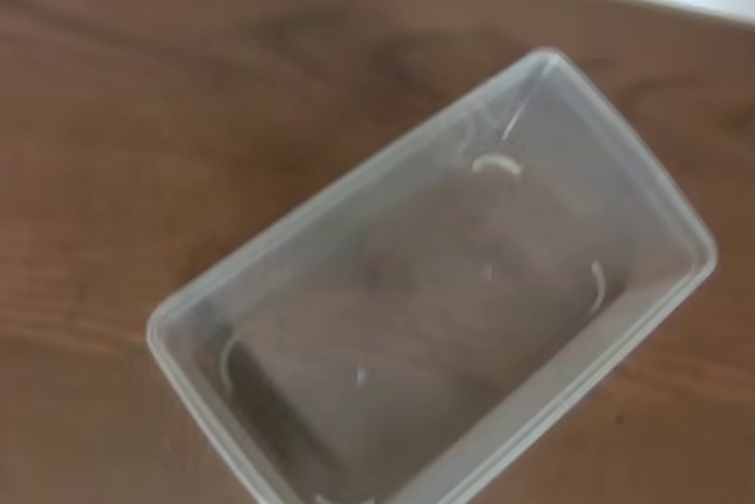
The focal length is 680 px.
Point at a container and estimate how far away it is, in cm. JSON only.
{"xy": [385, 346], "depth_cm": 48.1}
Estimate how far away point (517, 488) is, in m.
0.48
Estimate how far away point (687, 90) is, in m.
0.58
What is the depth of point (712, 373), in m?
0.53
